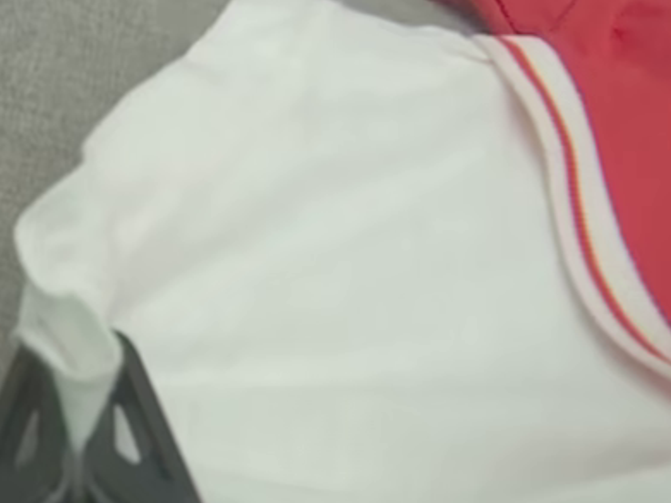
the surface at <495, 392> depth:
152 millimeters
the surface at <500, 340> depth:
159 millimeters
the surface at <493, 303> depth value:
163 millimeters
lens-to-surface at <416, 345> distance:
151 millimeters
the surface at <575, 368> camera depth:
162 millimeters
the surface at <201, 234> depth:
143 millimeters
